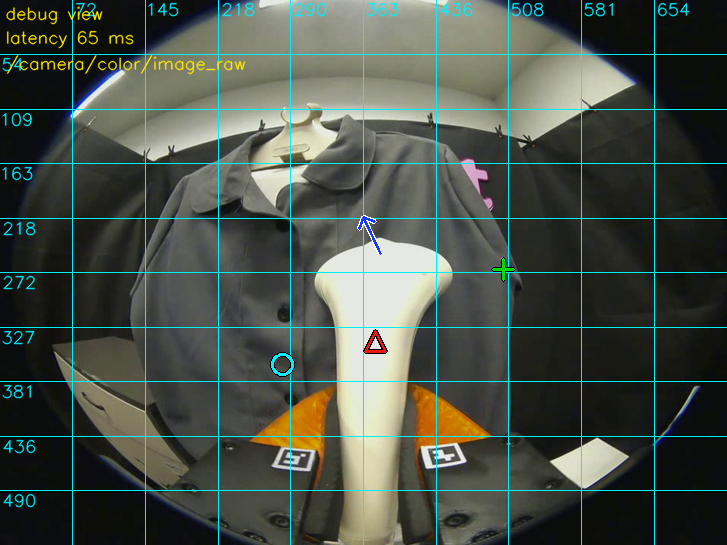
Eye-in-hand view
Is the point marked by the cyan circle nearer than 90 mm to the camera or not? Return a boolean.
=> False
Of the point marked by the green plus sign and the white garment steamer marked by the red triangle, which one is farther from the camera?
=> Of the white garment steamer marked by the red triangle and the point marked by the green plus sign, the more distant from the viewpoint is the point marked by the green plus sign.
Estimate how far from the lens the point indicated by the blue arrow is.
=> The z-distance from the camera to the point indicated by the blue arrow is 247 mm.
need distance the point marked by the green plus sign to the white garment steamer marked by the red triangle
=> The straight-line distance between the point marked by the green plus sign and the white garment steamer marked by the red triangle is 143 mm.
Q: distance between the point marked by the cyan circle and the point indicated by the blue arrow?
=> Between the point marked by the cyan circle and the point indicated by the blue arrow, the distance is 185 mm.
